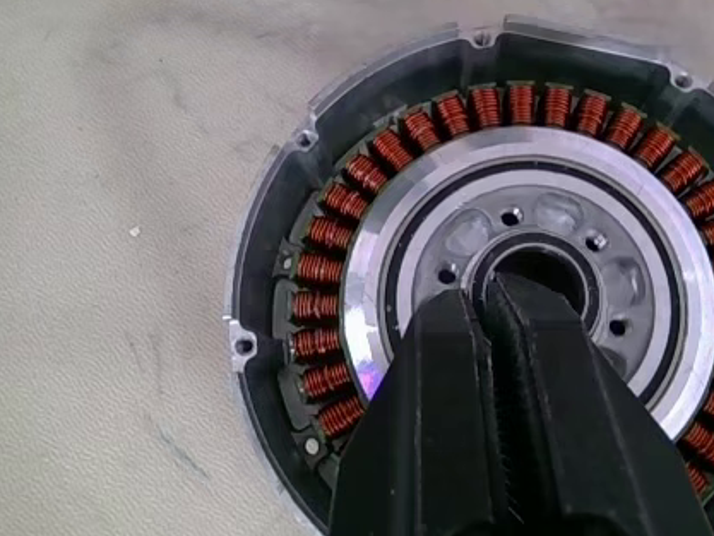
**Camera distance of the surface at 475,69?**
4.2 inches

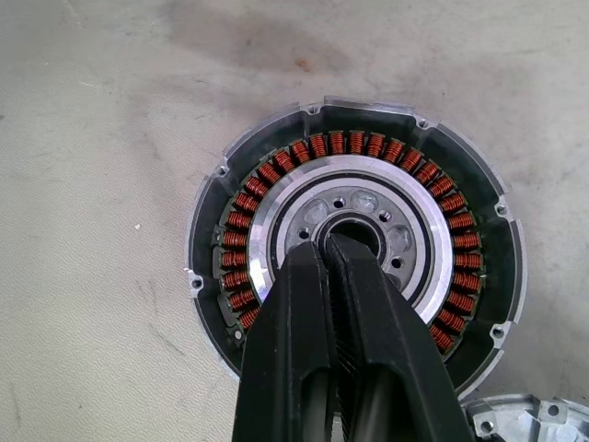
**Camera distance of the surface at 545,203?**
4.6 inches

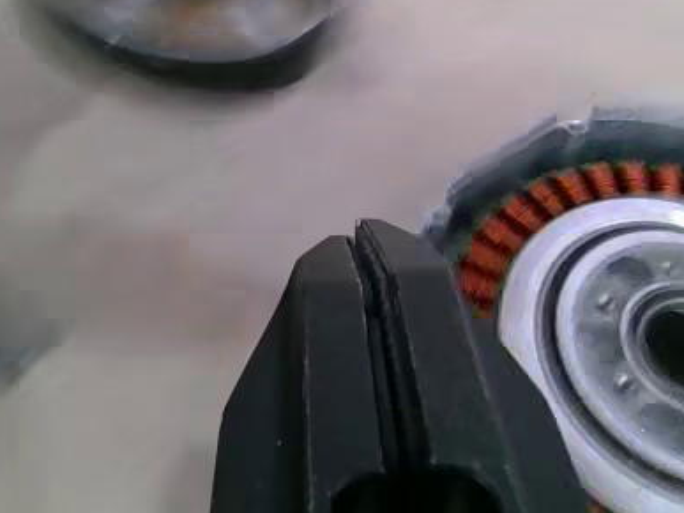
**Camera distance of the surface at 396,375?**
2.6 inches

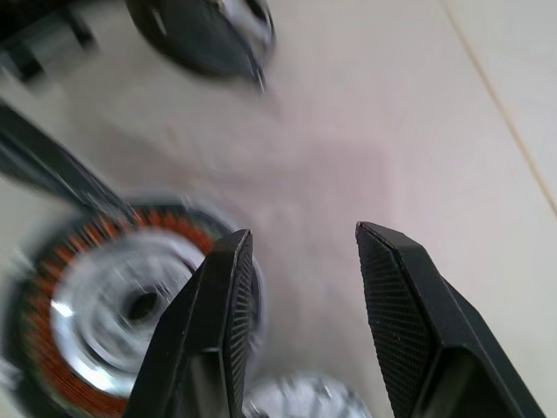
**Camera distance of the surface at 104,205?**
4.5 inches

